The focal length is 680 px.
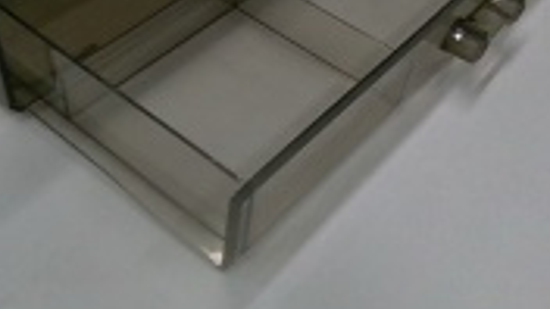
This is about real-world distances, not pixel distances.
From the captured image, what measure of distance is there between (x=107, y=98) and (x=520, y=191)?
0.382 ft

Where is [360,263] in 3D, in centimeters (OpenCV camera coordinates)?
(2.1, 2.8, 17.5)

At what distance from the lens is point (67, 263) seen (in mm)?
166

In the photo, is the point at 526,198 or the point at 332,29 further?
the point at 332,29

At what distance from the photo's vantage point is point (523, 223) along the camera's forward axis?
18.9 centimetres

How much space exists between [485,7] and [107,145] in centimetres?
12.5

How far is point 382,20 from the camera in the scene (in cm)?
24.0

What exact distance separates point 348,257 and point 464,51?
0.255 feet

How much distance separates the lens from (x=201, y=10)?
23.3 cm

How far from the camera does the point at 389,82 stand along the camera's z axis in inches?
7.76

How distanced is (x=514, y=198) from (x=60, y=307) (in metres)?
0.125

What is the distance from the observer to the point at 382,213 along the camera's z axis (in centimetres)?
18.6

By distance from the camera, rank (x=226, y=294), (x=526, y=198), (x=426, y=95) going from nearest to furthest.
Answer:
1. (x=226, y=294)
2. (x=526, y=198)
3. (x=426, y=95)

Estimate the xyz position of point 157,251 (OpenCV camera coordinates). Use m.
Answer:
(-0.030, 0.025, 0.171)

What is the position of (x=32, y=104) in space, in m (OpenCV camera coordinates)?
(-0.072, -0.015, 0.197)

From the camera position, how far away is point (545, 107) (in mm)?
220

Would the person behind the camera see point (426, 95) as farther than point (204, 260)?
Yes

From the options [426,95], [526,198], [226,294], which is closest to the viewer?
[226,294]

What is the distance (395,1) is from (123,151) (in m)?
0.120

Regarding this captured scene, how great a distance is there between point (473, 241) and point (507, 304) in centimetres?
1.9

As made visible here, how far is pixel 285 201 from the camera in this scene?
18.4 centimetres

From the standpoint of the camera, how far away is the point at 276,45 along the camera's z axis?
226 millimetres
